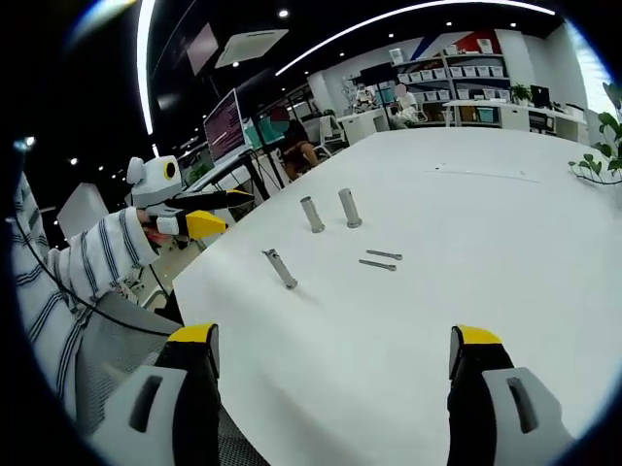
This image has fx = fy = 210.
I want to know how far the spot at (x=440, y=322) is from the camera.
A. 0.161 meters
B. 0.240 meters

A

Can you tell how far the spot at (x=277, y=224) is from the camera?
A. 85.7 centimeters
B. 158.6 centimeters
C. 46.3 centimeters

C

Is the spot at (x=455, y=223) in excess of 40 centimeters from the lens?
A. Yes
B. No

B

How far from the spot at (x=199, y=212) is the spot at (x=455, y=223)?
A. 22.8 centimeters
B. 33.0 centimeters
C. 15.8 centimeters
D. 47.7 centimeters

B

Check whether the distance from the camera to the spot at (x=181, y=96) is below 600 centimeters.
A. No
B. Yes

B

